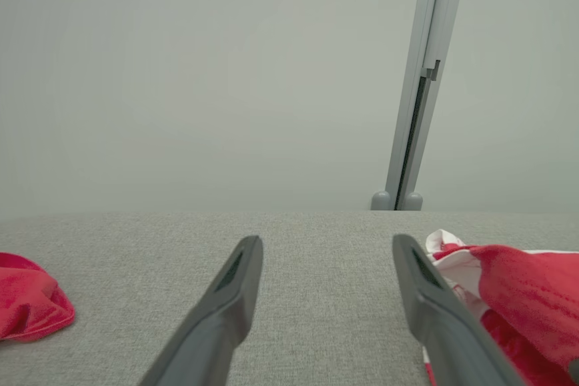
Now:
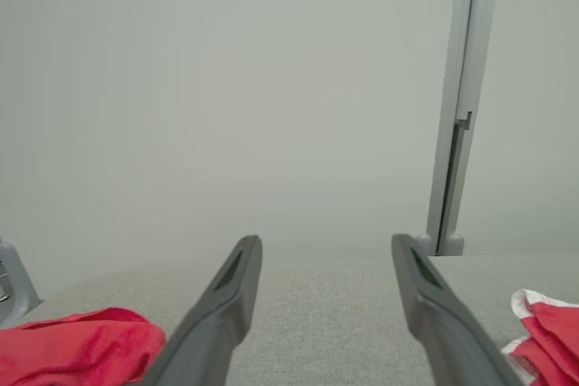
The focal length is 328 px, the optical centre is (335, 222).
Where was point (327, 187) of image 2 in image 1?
[281, 134]
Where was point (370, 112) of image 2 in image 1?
[331, 51]
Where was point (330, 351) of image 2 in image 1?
[259, 305]
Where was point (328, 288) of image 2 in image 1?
[267, 237]
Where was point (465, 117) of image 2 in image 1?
[432, 66]
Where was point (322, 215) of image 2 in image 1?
[276, 166]
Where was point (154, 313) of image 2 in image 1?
[55, 261]
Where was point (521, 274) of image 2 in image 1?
[477, 230]
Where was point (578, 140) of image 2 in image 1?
[544, 100]
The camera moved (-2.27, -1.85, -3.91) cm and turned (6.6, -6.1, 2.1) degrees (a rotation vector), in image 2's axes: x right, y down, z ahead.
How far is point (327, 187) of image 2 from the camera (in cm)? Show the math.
In image 1: (281, 134)
Lens distortion: small
Without the rotation = (281, 134) rotated by (-6.6, 6.1, -2.1) degrees = (315, 176)
Disparity in x = 315 - 327 = -12 px
Pixels from centre = 315 - 335 = -20 px
Depth = (focal length × move right - pixels from centre × move ahead) / disparity = (328 × (-2.27) - (-20) × (-3.91)) / (-12) = (-744.56 - 78.2) / (-12) = -822.76 / (-12) = 68.6 cm
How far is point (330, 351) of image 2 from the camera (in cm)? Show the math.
In image 1: (259, 305)
Lens distortion: small
Without the rotation = (259, 305) rotated by (-6.6, 6.1, -2.1) degrees = (297, 347)
Disparity in x = 297 - 330 = -33 px
Pixels from centre = 297 - 335 = -38 px
Depth = (focal length × move right - pixels from centre × move ahead) / disparity = (328 × (-2.27) - (-38) × (-3.91)) / (-33) = (-744.56 - 148.58) / (-33) = -893.14 / (-33) = 27.1 cm
